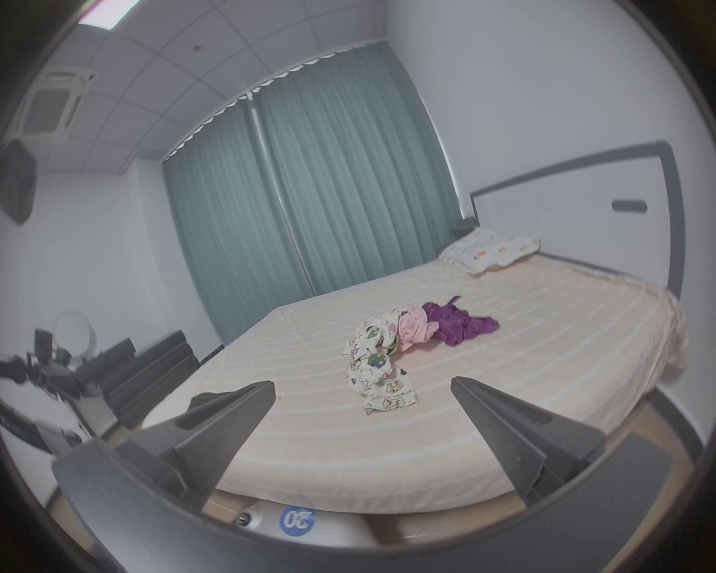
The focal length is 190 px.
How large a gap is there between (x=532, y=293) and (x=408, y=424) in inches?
25.66

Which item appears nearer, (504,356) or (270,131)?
(504,356)

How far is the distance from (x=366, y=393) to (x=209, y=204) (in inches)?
102.88

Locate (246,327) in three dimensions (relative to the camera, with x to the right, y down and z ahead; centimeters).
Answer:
(-144.1, 52.7, 227.8)

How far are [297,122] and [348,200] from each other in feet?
3.370

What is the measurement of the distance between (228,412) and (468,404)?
0.328 ft

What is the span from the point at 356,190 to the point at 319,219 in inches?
18.38

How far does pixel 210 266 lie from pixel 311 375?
7.630 ft

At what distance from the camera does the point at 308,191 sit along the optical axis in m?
1.766

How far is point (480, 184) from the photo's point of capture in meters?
1.213

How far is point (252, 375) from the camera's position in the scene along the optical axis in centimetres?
69.1

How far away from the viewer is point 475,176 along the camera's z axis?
123.4cm

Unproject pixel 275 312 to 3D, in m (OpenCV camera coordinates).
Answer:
(-0.736, 0.225, 1.657)

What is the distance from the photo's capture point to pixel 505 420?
1.85 inches

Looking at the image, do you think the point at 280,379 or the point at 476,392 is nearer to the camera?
the point at 476,392

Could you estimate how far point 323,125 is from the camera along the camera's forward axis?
1.566 meters

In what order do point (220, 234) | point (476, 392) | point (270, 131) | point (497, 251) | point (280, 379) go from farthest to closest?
point (220, 234) → point (270, 131) → point (497, 251) → point (280, 379) → point (476, 392)

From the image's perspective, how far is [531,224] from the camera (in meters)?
0.812

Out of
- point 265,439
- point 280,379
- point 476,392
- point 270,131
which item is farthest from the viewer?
point 270,131

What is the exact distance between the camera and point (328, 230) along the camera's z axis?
1.864 metres

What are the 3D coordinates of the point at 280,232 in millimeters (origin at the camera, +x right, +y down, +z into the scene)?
(-806, -570, 1907)

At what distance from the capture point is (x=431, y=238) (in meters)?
1.831

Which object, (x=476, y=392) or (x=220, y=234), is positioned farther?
(x=220, y=234)
